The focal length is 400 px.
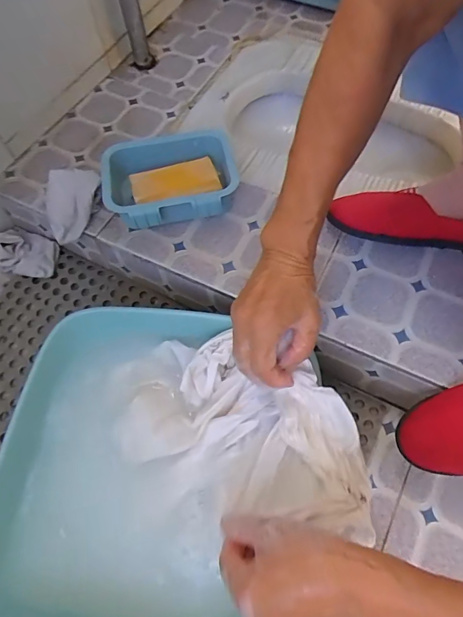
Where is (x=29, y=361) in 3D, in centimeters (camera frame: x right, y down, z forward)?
(-28.4, 7.4, 56.7)

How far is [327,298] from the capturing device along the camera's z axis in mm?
496

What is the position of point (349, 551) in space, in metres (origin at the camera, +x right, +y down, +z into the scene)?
(0.082, 0.168, 0.282)

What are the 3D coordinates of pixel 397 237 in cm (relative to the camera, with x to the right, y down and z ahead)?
(20.6, -8.8, 49.8)

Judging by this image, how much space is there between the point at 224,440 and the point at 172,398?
0.080 metres

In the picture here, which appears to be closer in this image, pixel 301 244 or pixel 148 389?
pixel 301 244

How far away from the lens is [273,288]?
0.369 m

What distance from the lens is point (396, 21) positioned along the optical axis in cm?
29.1

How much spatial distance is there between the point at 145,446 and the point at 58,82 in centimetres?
59.0

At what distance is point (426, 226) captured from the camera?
484 millimetres

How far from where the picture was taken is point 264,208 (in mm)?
566

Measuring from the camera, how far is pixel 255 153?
0.628 metres

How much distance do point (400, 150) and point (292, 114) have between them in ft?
0.667

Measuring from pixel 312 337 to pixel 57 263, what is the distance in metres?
0.424

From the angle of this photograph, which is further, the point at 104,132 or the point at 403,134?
the point at 403,134

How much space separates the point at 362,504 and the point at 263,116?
0.643 metres

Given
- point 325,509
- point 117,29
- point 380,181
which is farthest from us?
point 117,29

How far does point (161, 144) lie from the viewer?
0.556m

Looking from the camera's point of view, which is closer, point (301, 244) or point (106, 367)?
point (301, 244)

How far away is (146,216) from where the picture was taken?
1.644 feet

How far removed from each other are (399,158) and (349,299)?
1.238 ft

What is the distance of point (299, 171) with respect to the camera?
0.362 m

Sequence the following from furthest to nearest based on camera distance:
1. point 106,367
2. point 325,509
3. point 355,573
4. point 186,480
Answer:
point 106,367, point 186,480, point 325,509, point 355,573
